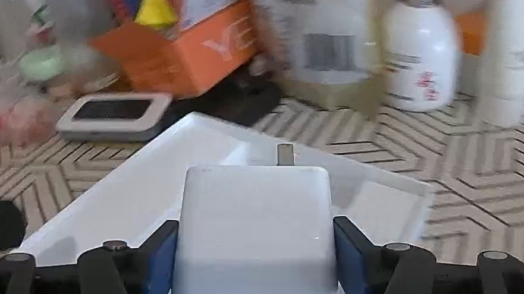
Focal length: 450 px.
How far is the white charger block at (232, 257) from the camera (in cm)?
12.7
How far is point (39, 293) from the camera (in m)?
0.08
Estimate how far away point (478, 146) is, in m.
0.30
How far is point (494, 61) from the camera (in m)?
0.30
